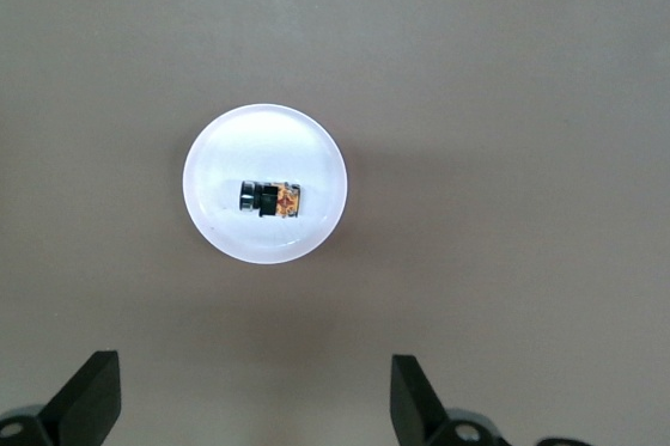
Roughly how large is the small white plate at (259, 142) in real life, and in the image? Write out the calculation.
Real span ≈ 18.5 cm
Edges: (183, 184), (346, 184)
Span in the image = 346 - 183 = 163 px
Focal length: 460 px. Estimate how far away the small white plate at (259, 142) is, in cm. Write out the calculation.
Distance from the camera = focal length × real span / span in the image = 460 × 18.5 / 163 = 52.2 cm
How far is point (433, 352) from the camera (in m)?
0.588
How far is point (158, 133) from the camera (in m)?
0.529
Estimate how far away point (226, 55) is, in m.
0.508
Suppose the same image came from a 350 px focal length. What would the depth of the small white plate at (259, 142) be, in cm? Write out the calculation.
Distance from the camera = focal length × real span / span in the image = 350 × 18.5 / 163 = 39.7 cm
